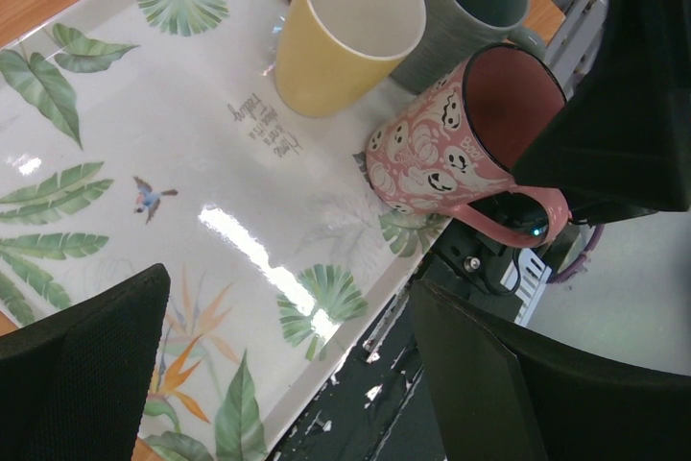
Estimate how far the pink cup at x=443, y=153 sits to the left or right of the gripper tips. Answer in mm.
Estimate: 94 millimetres right.
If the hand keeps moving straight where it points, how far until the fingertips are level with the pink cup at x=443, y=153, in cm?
12 centimetres in the pointing direction.
